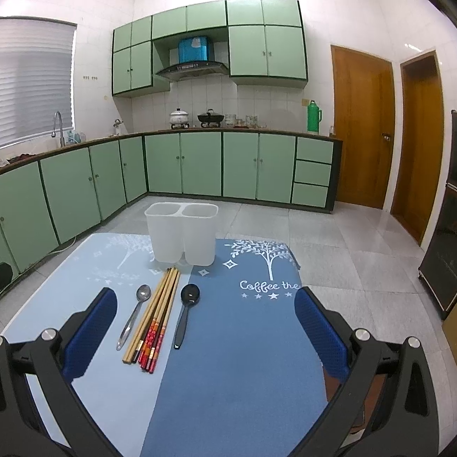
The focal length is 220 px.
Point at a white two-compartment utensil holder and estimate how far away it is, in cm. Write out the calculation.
Location: (180, 227)
Opposite edges: (148, 230), (215, 235)
Apparent span = √((215 - 148)² + (235 - 230)²) = 67 px
Physical span ≈ 14.2 cm
Depth = focal length · physical span / apparent span = 220 · 14.2 / 67 = 46.6 cm
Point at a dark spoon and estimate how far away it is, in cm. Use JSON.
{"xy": [190, 292], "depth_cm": 38.5}
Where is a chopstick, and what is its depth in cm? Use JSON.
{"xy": [134, 346], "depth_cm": 28.3}
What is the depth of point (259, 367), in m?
0.254
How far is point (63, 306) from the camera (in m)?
0.347
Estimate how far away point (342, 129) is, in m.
1.982
